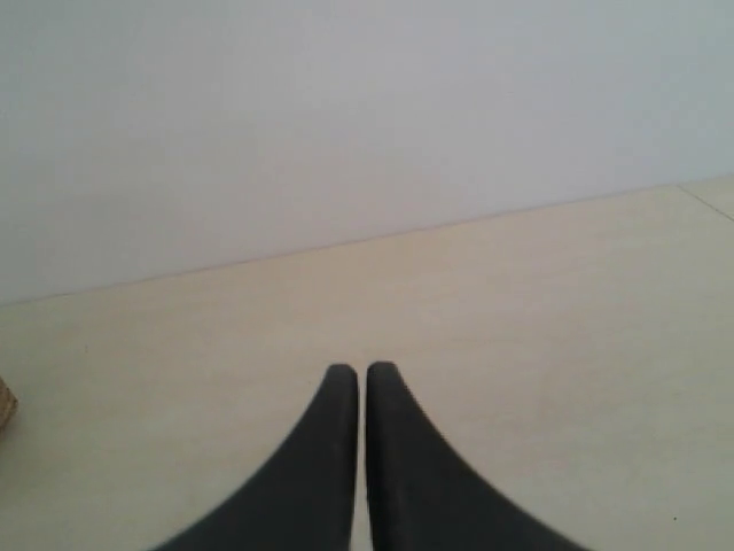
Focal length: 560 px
The camera is separated from the point at (192, 66) by 0.591 m.
Looking through the camera, the point at (268, 299) is about 0.618 m away.
Relative to the camera, the point at (583, 191) sits at a depth of 0.686 m.
The camera is separated from the point at (56, 290) by 0.719 m.
By my estimate, the point at (303, 242) is 0.702 m from the camera.
The distance between the lens and the point at (92, 231) is 0.680 m.
The point at (479, 85) is at a depth of 0.616 m.
